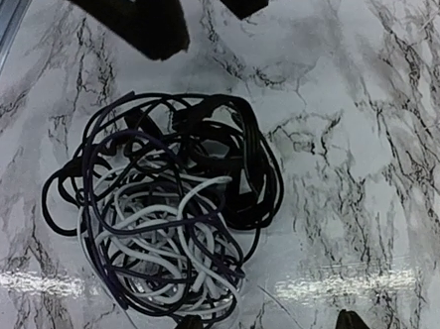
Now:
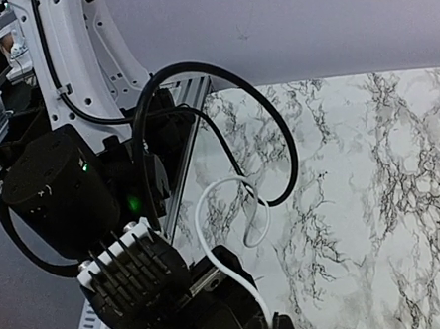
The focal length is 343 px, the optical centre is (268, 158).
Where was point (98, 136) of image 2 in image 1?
out of view
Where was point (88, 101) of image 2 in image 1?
out of view
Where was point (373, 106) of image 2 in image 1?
out of view
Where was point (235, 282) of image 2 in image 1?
moved
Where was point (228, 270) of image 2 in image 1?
moved
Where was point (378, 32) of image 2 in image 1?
out of view
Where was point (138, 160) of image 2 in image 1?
moved
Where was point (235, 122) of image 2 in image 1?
out of view
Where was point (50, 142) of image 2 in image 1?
moved
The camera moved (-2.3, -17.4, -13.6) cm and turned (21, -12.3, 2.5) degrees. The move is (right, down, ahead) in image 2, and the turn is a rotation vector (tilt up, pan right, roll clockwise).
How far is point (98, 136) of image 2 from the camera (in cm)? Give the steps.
In image 1: out of view, so can't triangulate
Depth by eye ~ 25.2 cm
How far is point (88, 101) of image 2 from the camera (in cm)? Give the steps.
In image 1: out of view, so can't triangulate
Depth by eye ~ 25.1 cm
